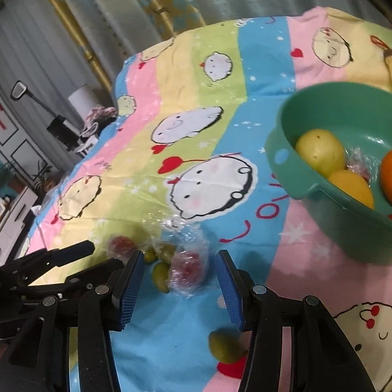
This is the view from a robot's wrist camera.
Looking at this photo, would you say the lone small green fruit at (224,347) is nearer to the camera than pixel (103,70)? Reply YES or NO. YES
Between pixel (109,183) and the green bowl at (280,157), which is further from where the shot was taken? Pixel (109,183)
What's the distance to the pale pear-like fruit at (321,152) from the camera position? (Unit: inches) 5.3 inches
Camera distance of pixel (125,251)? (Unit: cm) 17.2 centimeters
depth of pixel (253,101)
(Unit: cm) 35.2 centimeters
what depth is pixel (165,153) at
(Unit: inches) 12.5 inches
